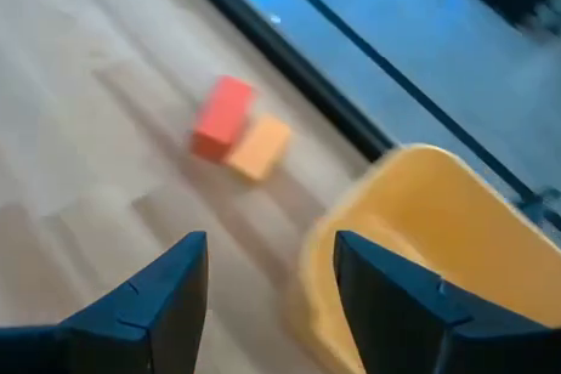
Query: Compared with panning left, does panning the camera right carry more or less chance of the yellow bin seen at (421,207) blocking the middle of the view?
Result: more
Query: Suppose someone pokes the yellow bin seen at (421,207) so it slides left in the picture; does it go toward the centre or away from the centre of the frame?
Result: toward the centre
